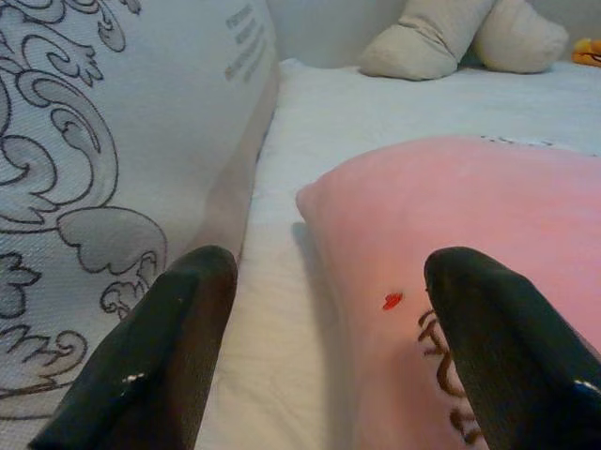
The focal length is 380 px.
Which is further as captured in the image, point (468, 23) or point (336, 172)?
point (468, 23)

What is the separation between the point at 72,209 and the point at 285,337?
0.539 feet

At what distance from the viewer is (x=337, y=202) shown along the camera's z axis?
0.919ft

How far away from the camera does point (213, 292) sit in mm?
85

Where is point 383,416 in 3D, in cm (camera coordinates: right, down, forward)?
(2.7, 6.4, 13.0)

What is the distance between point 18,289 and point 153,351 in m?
0.095

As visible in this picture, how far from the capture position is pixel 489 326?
73 mm

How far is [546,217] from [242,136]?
0.331 metres

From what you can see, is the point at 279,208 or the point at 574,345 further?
the point at 279,208

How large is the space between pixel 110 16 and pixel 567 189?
10.62 inches

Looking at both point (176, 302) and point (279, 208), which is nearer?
point (176, 302)

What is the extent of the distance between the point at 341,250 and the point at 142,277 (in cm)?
11.7

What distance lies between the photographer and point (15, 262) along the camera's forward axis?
12.6cm

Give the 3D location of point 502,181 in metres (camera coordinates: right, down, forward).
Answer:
(0.110, -0.025, 0.213)

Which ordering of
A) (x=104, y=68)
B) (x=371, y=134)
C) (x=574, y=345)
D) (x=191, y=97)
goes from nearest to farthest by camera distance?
(x=574, y=345) < (x=104, y=68) < (x=191, y=97) < (x=371, y=134)

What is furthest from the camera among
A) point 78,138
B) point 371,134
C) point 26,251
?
point 371,134

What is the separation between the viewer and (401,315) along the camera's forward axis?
0.153 m

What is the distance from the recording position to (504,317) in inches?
2.71

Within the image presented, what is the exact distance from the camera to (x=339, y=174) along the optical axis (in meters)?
0.306

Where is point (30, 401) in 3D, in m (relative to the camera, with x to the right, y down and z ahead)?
(-0.086, 0.055, 0.122)

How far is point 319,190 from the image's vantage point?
1.043ft

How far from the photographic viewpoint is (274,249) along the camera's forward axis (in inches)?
14.17

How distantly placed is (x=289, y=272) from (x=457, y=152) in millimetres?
163
